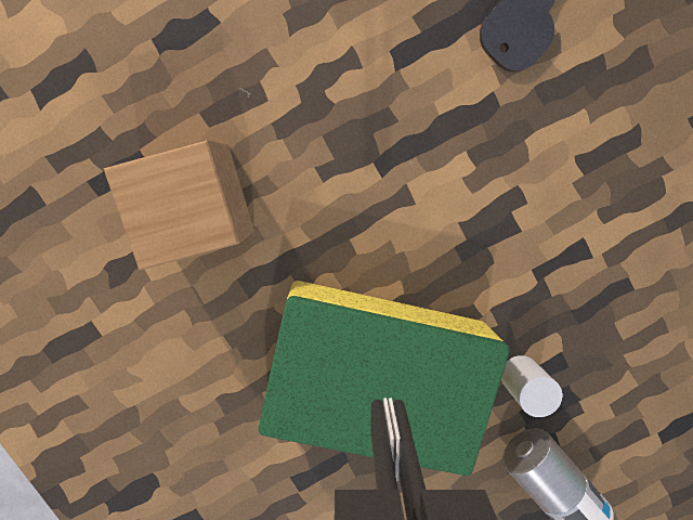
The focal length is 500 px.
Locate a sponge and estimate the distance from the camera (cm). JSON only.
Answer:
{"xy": [380, 361], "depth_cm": 20.1}

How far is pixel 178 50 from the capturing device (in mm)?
209

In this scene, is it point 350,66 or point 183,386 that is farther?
point 183,386

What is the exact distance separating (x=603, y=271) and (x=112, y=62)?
0.776 ft

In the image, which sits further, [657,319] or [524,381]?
[657,319]

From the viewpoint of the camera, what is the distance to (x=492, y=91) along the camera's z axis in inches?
8.51

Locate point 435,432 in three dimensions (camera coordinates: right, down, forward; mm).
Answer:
(37, 72, 208)

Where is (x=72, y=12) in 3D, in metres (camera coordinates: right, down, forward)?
(-0.113, -0.102, 0.206)

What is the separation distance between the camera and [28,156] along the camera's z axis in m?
0.22

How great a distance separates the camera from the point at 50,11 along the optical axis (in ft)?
0.67

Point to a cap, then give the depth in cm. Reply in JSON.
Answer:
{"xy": [532, 387], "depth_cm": 21.5}

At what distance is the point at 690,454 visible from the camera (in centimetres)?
25.1

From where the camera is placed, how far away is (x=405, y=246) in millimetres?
227

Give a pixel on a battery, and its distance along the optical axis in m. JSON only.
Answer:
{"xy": [553, 478], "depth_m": 0.222}

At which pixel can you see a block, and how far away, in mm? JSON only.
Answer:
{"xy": [180, 203], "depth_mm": 182}

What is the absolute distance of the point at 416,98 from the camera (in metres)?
0.22

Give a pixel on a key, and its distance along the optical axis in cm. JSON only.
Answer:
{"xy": [518, 33], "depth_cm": 20.9}

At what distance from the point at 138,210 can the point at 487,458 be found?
0.20 m

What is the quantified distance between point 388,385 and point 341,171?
94 millimetres

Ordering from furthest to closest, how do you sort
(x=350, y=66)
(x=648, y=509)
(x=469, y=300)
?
(x=648, y=509)
(x=469, y=300)
(x=350, y=66)

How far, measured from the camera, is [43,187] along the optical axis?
0.716 feet

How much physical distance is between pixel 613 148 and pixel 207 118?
17.9 centimetres
